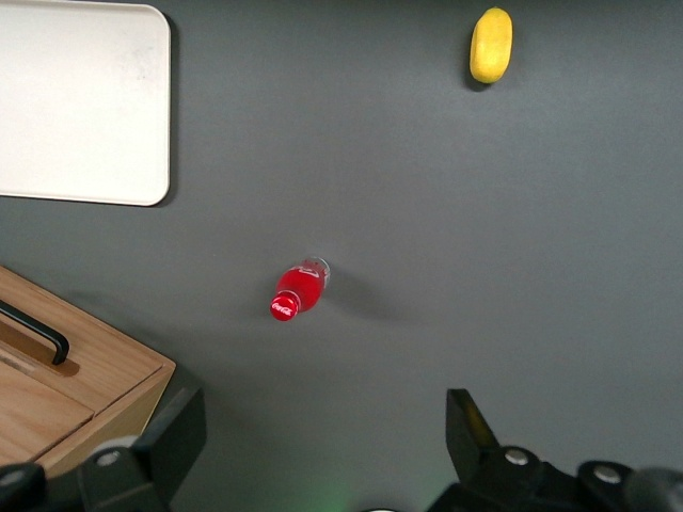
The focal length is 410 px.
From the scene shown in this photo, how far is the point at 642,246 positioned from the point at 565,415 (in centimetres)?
27.0

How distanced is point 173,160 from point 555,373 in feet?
2.09

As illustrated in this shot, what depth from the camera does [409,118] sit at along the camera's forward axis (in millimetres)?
562

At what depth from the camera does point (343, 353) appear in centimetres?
61.4

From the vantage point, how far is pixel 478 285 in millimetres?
590

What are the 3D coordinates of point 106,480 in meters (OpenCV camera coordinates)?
(-0.052, 0.048, 0.088)

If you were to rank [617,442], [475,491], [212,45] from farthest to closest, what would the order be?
[617,442], [212,45], [475,491]

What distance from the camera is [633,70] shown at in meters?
0.54

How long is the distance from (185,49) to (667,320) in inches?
30.79

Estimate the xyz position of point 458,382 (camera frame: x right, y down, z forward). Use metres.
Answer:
(0.167, 0.188, 0.612)

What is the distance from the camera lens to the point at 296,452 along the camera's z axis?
2.102 ft

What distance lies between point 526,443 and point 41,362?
675 mm

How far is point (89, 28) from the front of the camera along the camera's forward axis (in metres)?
0.56

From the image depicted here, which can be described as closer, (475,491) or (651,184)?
(475,491)

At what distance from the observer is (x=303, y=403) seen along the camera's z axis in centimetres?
62.8

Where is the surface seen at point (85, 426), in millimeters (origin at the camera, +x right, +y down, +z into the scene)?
(-284, 185, 444)

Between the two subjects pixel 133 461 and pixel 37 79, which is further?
pixel 37 79

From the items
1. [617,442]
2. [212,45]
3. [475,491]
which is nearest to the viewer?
[475,491]

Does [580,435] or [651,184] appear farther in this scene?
[580,435]

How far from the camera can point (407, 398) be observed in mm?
619

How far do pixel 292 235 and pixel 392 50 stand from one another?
286 mm

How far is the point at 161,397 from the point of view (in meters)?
0.64

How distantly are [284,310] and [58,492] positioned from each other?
12.61 inches
